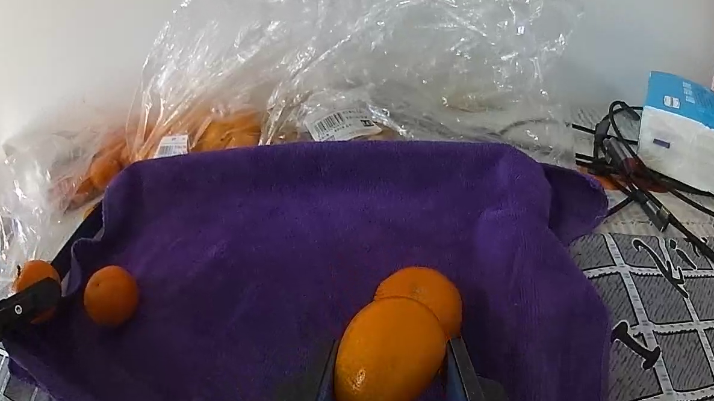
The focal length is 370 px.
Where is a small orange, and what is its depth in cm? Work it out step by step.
Pixel: (422, 283)
Edge pixels: (389, 276), (462, 314)
Size in pixels = sqrt((462 - 389)**2 + (314 - 276)**2) = 82 px
True size ~ 3.5 cm
Depth = focal length * true size / size in pixels = 370 * 3.5 / 82 = 15.8 cm
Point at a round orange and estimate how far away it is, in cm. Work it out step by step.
Pixel: (392, 345)
Edge pixels: (346, 330), (426, 387)
Size in pixels = sqrt((426 - 346)**2 + (387 - 330)**2) = 98 px
True size ~ 2.9 cm
Depth = focal length * true size / size in pixels = 370 * 2.9 / 98 = 10.9 cm
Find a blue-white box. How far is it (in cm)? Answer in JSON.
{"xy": [686, 137], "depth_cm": 21.2}
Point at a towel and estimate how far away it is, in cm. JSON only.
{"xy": [255, 251], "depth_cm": 22.3}
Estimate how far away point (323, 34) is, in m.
0.292
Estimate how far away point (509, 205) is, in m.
0.183
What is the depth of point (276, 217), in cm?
24.4
